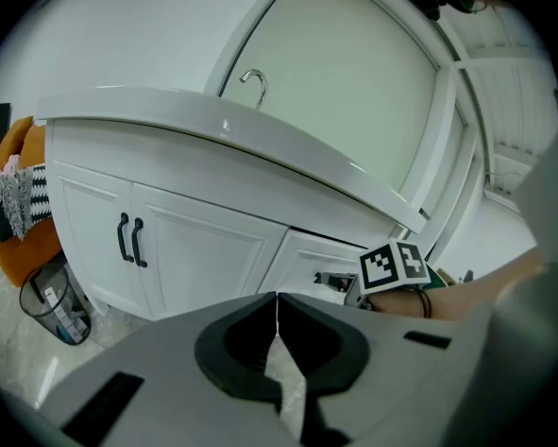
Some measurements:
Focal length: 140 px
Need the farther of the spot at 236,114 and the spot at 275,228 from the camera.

the spot at 275,228

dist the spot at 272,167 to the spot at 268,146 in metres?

approximately 0.050 m

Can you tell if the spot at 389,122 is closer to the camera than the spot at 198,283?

nope

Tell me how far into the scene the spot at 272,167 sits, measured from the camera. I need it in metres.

approximately 0.212 m

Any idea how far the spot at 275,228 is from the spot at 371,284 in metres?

approximately 0.180 m

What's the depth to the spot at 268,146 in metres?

approximately 0.163 m

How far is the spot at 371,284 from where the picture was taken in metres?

approximately 0.168 m

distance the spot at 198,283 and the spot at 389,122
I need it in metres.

approximately 1.452 m

